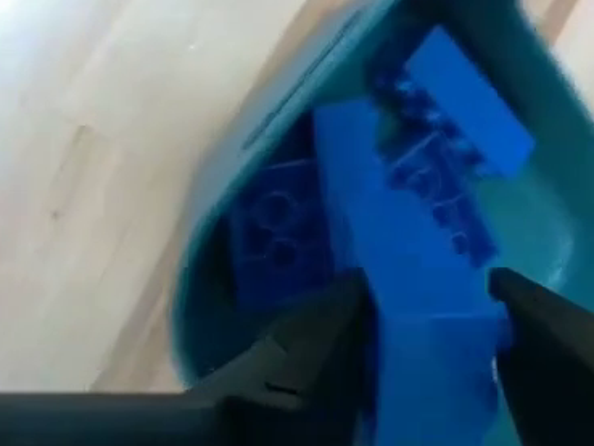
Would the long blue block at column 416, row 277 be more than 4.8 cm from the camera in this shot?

Yes.

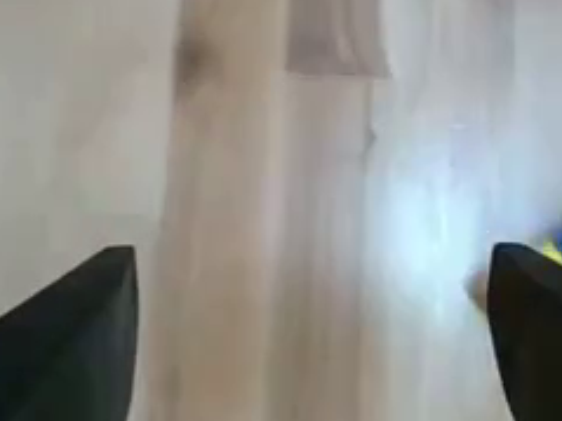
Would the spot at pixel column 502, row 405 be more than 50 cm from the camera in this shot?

No.

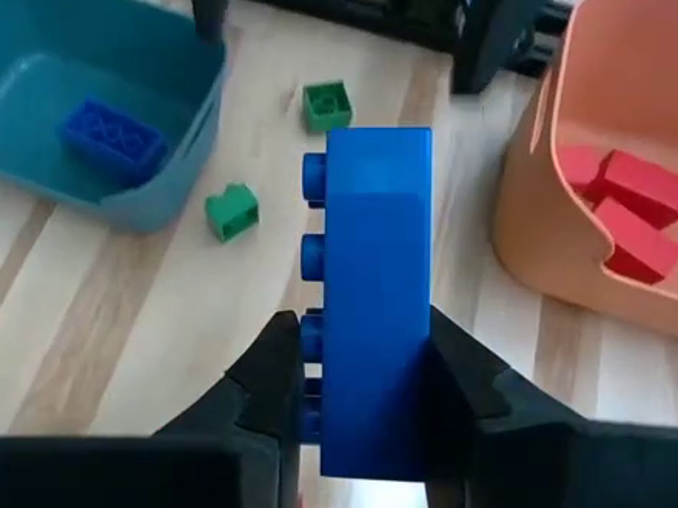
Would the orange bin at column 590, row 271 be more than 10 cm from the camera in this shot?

Yes.

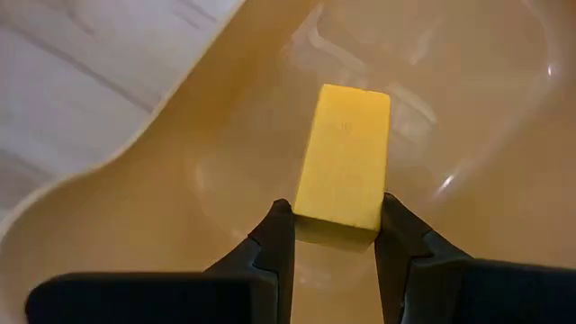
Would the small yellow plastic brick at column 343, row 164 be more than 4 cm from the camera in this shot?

Yes.

